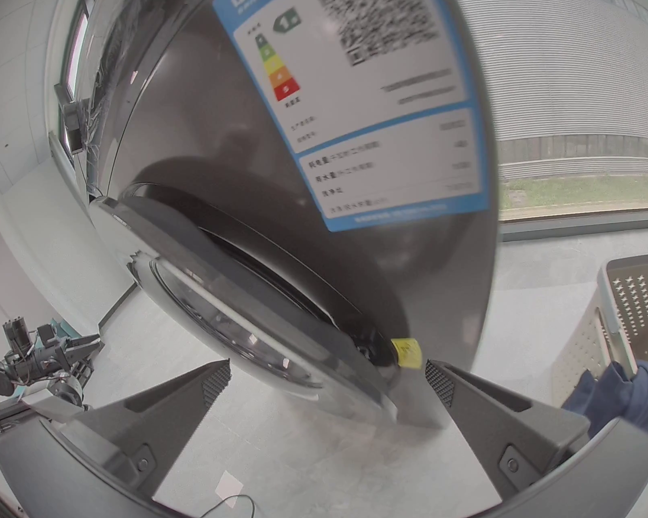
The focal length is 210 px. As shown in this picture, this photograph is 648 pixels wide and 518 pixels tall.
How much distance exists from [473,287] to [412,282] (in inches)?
1.19

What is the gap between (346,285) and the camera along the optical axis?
0.395 feet

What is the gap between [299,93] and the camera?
59 mm

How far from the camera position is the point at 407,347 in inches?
5.67

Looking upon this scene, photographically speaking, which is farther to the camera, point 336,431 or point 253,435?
point 253,435

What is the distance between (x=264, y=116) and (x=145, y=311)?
2.433 meters

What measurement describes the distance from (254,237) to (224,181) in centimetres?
3.7

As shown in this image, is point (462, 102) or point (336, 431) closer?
point (462, 102)

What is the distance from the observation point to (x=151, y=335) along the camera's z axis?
133.5 cm

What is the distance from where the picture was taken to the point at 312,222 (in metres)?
0.098

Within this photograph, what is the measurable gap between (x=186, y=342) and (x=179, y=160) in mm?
1425

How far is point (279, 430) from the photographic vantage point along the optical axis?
55.6cm

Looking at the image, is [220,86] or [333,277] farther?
[333,277]

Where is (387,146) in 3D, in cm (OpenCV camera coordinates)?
(2.1, -3.7, 6.3)

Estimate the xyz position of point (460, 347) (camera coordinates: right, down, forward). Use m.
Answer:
(0.094, 0.061, 0.124)

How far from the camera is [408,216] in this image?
7.8 cm

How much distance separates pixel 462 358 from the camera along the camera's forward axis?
133mm
